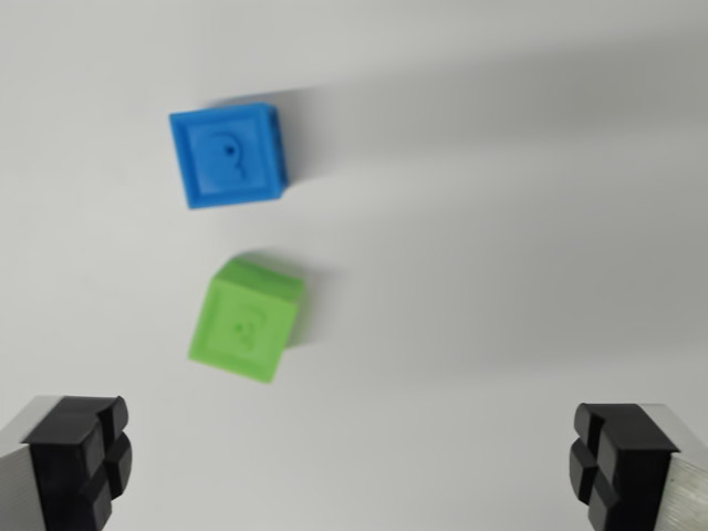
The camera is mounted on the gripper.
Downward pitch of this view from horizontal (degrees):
76°
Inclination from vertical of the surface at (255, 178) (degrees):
86°
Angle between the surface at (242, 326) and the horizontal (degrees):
1°
